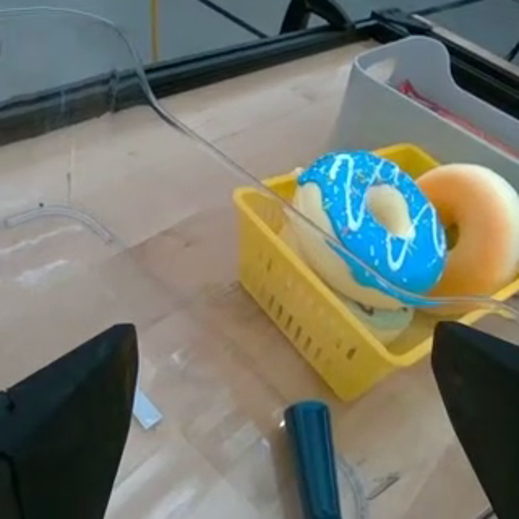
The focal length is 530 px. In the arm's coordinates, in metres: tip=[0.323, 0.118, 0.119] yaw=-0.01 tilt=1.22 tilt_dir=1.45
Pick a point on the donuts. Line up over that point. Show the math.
Donuts: at (409, 229)
Going straight down, the gripper lands: below the image
Offset right in the image: about 0.091 m
Offset up in the image: about 0.127 m
Image right, in the arm's axes = (cos(yaw), sin(yaw)) = (cos(-0.01), sin(-0.01)) = (1.000, -0.010)
Image up, in the arm's axes = (-sin(yaw), cos(yaw)) = (0.010, 1.000)
Move = offset right * image right + offset up * image up = 0.091 * (1.000, -0.010) + 0.127 * (0.010, 1.000) = (0.092, 0.126) m
Target = tip + move = (0.323, 0.118) + (0.092, 0.126) = (0.415, 0.244) m
Length of the move = sqrt(0.092^2 + 0.126^2) = 0.156 m
Lined up to begin with (within 0.02 m)? 0.156 >= 0.02, so no
